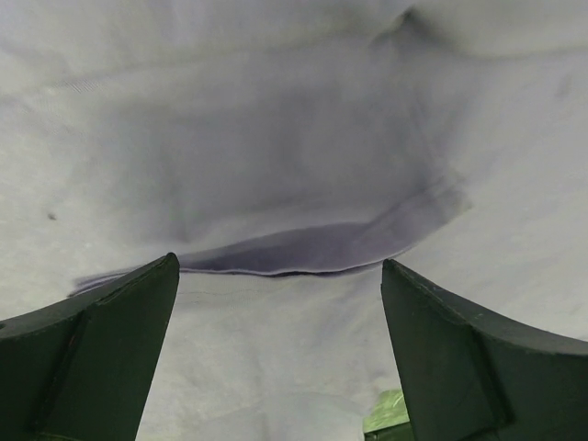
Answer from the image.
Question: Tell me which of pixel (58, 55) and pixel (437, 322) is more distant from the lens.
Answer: pixel (58, 55)

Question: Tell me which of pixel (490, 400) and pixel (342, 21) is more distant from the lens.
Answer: pixel (342, 21)

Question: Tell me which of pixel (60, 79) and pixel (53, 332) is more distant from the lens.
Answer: pixel (60, 79)

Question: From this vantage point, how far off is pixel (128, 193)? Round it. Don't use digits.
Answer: fifteen centimetres

